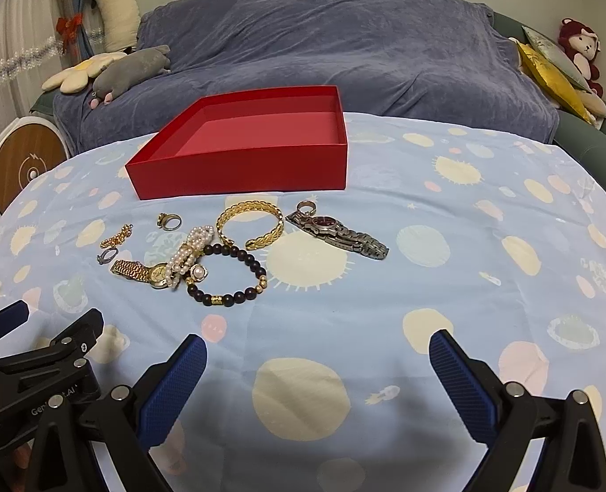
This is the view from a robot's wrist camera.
How do point x=130, y=79 and point x=495, y=427 compare, which is closer to the camera? Reply in plain English. Answer: Closer: point x=495, y=427
How far from the camera would you say point x=504, y=255 is? [cm] Reply in plain English. Answer: Estimated at 19.3 centimetres.
Give me the depth of point x=319, y=79. [cm] Reply in plain English. Answer: It's roughly 76.7 centimetres from the lens.
